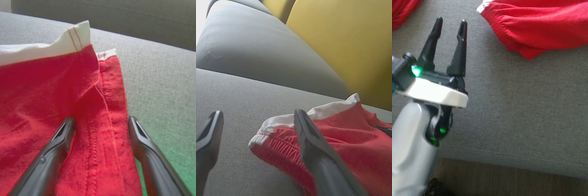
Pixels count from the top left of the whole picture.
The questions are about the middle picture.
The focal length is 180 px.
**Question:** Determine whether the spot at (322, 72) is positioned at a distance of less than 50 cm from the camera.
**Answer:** No

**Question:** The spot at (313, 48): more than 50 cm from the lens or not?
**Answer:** Yes

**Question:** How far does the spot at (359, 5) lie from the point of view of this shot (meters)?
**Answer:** 0.882 m

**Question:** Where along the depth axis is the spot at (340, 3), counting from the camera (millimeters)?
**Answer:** 986 mm

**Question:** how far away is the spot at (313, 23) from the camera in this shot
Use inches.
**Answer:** 45.7 in

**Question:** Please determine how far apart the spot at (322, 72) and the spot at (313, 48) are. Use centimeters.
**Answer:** 42.4 cm

